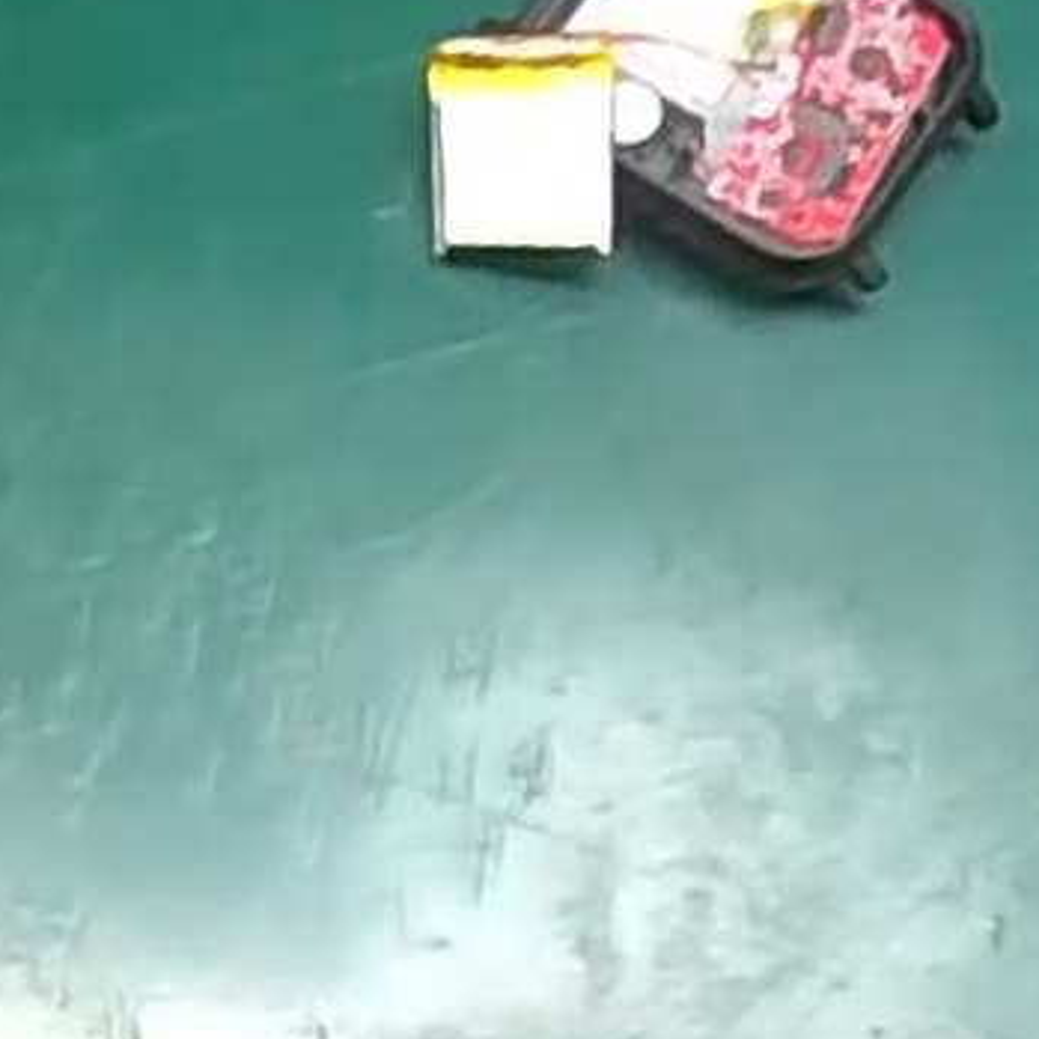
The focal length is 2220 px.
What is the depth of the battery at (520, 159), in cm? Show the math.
Edge pixels: (520, 36), (520, 253)
Real size ≈ 2.2 cm
Apparent size = 253 − 36 = 217 px
Distance = focal length × real size / apparent size = 2220 × 2.2 / 217 = 22.5 cm
